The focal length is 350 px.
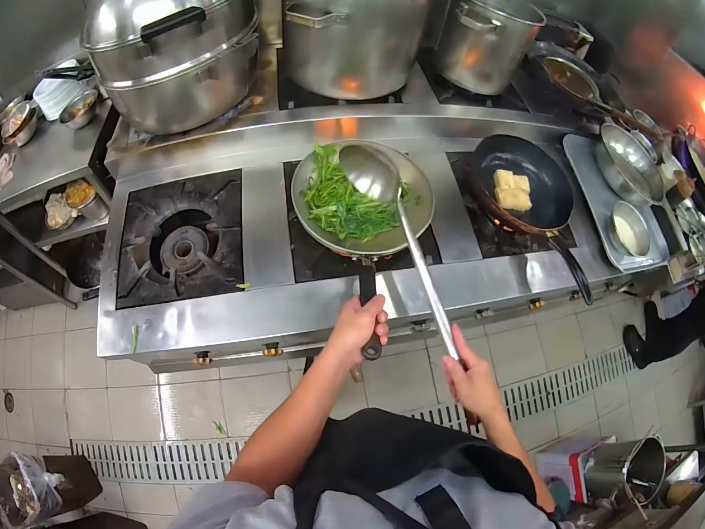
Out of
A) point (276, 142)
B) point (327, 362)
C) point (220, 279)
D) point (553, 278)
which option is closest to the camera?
point (327, 362)

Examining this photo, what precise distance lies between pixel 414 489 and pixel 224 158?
0.79 m

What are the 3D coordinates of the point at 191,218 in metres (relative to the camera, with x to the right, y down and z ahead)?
(-0.440, -0.132, 0.868)

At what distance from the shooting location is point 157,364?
0.79m

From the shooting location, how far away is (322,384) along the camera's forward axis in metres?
0.43

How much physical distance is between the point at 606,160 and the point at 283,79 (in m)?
0.95

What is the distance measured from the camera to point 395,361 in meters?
1.34

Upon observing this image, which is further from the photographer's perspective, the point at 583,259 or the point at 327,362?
the point at 583,259

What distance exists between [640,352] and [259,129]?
7.562 ft

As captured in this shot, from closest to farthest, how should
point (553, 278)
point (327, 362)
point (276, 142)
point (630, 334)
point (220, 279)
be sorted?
point (327, 362) < point (220, 279) < point (553, 278) < point (276, 142) < point (630, 334)

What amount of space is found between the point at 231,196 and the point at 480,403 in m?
0.65

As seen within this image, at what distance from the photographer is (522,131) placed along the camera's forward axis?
37.45 inches

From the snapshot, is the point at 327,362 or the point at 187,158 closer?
the point at 327,362

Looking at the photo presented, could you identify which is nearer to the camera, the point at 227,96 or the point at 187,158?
the point at 227,96

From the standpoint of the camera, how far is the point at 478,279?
708 millimetres

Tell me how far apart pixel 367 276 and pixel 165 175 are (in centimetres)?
58.9

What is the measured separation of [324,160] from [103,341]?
0.62 meters

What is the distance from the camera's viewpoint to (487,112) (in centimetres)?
99.0

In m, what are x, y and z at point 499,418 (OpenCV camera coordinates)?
(0.215, 0.223, 0.434)

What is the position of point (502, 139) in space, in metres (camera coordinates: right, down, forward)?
(0.382, -0.328, 0.789)

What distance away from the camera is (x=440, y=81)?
84.8 cm

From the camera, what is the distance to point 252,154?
0.80 m

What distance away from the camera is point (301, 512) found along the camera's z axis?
203 mm
